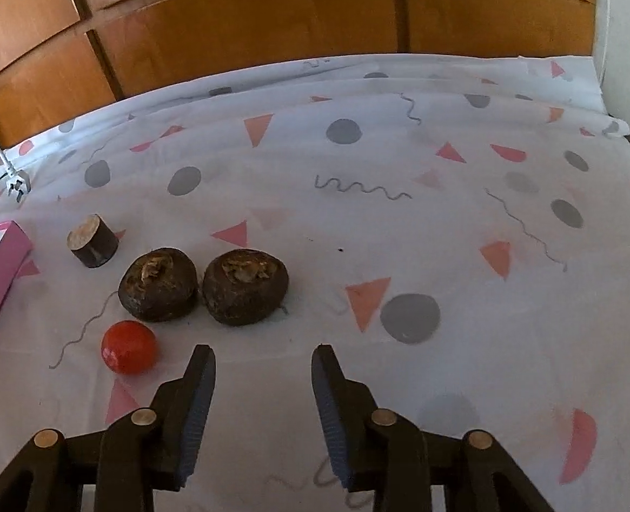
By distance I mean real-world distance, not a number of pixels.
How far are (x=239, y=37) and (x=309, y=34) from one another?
0.279 feet

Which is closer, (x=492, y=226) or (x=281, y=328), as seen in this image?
(x=281, y=328)

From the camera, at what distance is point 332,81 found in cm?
33.7

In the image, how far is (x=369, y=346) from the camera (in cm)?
15.1

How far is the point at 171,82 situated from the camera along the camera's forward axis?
14.17 inches

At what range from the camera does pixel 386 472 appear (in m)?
0.061

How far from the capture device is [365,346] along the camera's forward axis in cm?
15.1

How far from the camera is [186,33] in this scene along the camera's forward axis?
0.317 meters

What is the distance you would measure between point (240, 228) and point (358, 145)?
0.120 meters

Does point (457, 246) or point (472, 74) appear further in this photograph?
point (472, 74)

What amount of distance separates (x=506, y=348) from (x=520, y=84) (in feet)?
1.195

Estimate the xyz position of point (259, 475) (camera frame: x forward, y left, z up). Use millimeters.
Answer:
(113, 19, -89)

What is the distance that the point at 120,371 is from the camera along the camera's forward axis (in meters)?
0.133

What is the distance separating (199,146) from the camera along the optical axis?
26.3 centimetres

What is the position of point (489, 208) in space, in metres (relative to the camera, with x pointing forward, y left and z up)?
(0.205, -0.120, 0.032)

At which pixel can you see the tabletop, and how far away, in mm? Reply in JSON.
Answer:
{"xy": [432, 223], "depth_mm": 199}

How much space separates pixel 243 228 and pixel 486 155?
0.203 m

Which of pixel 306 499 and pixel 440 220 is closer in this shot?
pixel 306 499
